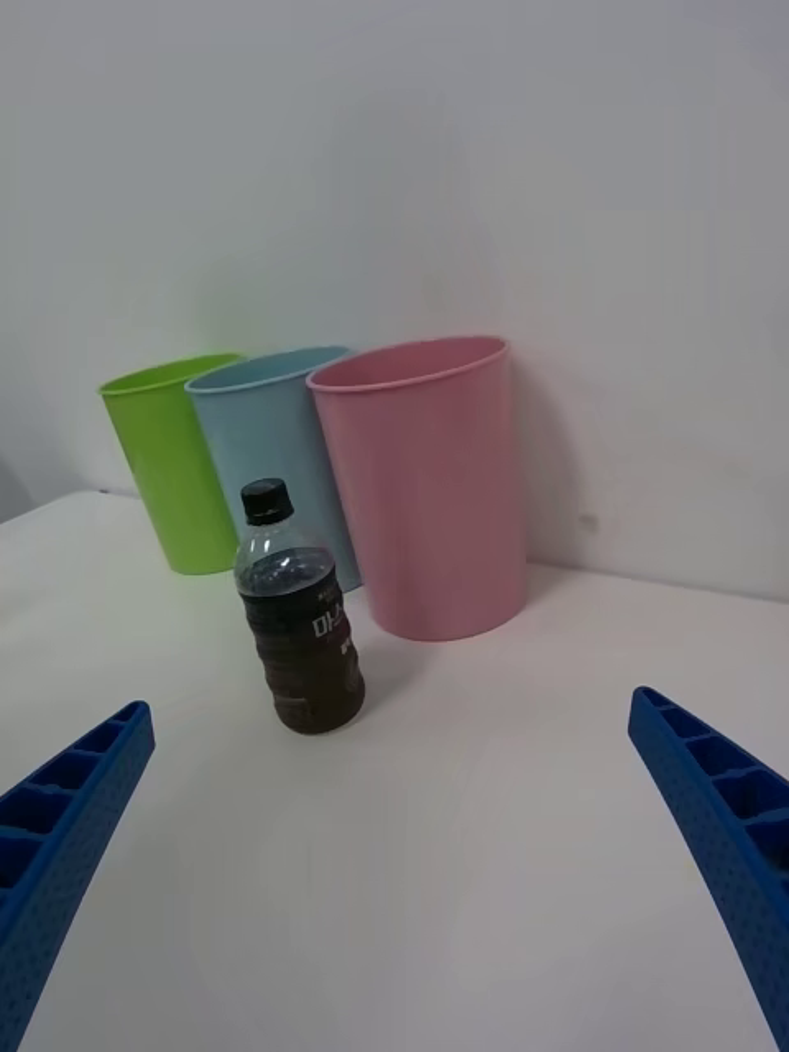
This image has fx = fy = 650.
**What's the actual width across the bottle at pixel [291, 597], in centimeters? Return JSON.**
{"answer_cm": 6.4}

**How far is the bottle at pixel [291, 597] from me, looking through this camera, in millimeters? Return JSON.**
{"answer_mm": 417}

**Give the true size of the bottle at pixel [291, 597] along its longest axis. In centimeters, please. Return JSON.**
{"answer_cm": 18.3}

